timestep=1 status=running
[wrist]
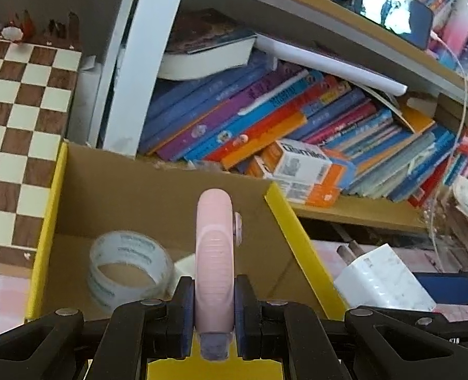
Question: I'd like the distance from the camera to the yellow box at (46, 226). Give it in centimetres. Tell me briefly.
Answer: 24.8 cm.

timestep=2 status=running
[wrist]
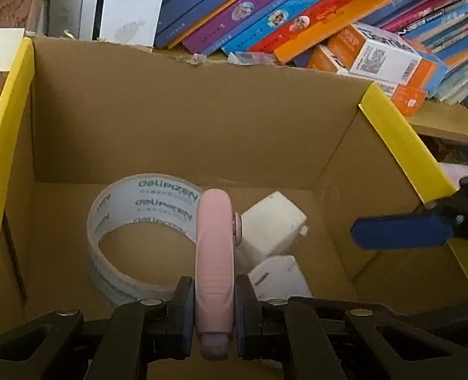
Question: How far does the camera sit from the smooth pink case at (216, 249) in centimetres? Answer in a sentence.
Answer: I'd estimate 15.0 cm.

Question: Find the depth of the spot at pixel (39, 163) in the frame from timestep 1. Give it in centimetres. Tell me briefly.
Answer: 34.7 cm.

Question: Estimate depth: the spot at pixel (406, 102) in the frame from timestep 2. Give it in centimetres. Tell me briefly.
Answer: Approximately 41.7 cm.

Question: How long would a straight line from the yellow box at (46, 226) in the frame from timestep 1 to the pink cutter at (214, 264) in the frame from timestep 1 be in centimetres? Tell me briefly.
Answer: Straight line: 16.0 cm.

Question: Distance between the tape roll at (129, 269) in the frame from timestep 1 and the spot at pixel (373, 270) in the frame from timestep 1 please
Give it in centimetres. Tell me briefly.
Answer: roughly 28.1 cm

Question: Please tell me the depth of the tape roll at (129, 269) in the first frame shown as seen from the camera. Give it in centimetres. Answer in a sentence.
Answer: That's 40.1 cm.

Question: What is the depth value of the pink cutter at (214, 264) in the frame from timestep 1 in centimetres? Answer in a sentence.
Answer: It's about 14.6 cm away.

